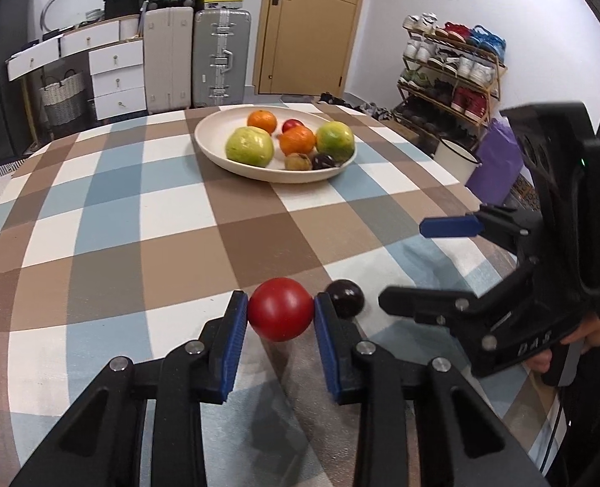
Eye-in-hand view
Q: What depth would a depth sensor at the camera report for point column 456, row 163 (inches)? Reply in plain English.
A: The depth at point column 456, row 163 is 40.9 inches.
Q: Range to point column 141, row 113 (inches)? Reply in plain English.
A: From the look of it, point column 141, row 113 is 48.9 inches from the camera.
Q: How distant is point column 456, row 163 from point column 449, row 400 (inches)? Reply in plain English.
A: From point column 449, row 400 to point column 456, row 163 it is 51.2 inches.
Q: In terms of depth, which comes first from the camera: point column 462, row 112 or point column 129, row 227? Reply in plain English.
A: Comparing point column 462, row 112 with point column 129, row 227, the nearer to the camera is point column 129, row 227.
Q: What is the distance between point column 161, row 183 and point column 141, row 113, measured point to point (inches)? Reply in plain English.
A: Point column 161, row 183 and point column 141, row 113 sit about 60.5 inches from each other.
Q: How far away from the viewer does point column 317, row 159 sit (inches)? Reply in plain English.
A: Looking through the camera, point column 317, row 159 is about 10.3 inches away.
